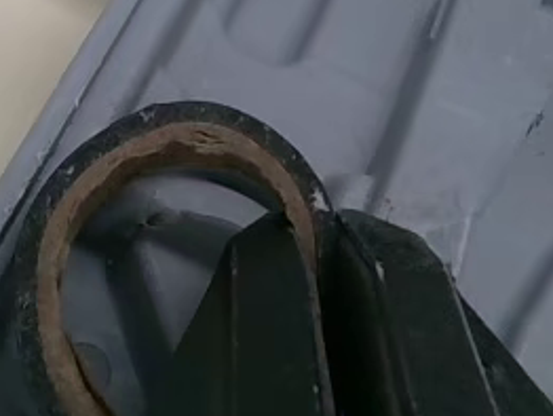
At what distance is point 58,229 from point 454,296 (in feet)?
0.14

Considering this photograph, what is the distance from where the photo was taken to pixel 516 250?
0.13 metres

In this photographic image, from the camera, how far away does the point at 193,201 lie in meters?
0.10

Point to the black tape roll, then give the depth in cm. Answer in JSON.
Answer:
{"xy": [47, 286], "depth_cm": 8.7}

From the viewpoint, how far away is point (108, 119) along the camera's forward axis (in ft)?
0.35

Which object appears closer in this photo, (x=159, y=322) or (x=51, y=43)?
(x=159, y=322)

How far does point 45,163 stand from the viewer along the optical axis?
0.336 feet

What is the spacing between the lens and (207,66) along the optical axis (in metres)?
0.12

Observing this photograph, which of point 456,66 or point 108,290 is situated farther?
point 456,66

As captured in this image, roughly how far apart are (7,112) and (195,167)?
0.04 meters

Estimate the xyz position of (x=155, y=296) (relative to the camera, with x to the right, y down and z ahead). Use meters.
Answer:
(-0.015, 0.011, 0.101)

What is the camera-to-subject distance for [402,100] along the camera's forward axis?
0.417 ft

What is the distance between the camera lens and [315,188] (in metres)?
0.10

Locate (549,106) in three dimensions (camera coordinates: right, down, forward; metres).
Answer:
(0.047, -0.018, 0.144)

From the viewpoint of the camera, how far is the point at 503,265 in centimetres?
13.1

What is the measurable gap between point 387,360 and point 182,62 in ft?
0.22

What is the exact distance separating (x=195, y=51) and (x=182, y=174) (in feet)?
0.09
